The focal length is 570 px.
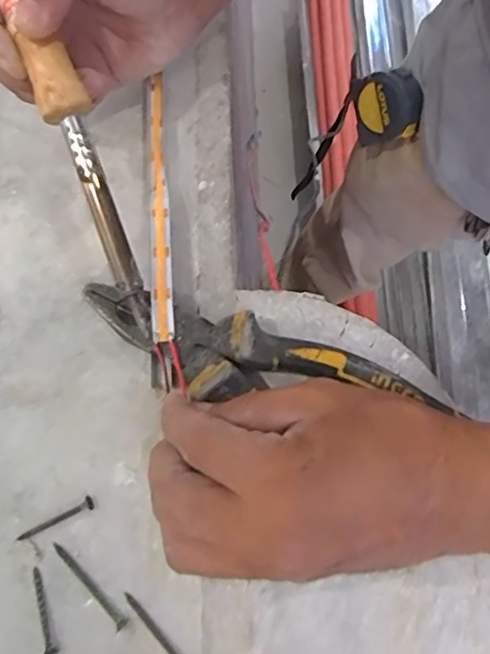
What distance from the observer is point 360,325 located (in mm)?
296

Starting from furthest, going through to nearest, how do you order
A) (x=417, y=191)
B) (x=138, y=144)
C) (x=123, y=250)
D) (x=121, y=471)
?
(x=417, y=191) → (x=138, y=144) → (x=121, y=471) → (x=123, y=250)

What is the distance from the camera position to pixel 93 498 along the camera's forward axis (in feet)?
0.929

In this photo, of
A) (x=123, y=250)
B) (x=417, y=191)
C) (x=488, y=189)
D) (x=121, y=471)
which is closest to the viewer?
(x=123, y=250)

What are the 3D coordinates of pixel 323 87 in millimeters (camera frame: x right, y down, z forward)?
(170, -521, 1186)

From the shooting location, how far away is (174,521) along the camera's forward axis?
21.6 cm

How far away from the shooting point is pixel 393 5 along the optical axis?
4.178 ft

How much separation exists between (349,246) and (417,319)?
44.3 cm

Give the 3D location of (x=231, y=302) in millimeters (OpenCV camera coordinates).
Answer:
(-7, -14, 304)

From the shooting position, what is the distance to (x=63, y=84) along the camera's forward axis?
250mm

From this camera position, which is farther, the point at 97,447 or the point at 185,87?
the point at 185,87

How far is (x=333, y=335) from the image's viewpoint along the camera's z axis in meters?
0.296

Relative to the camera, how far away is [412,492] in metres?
0.204

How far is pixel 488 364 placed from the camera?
3.317 ft

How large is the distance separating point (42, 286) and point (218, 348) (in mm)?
109

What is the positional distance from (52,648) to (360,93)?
17.97 inches

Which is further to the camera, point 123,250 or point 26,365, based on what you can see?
point 26,365

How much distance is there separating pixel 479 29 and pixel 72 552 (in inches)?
16.74

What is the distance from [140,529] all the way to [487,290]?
3.127 feet

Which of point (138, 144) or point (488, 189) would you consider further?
point (488, 189)

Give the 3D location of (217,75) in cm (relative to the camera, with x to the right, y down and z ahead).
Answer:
(-1.7, -15.4, 33.9)

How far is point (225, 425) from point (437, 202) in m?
0.389

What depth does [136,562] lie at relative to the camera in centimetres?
27.7
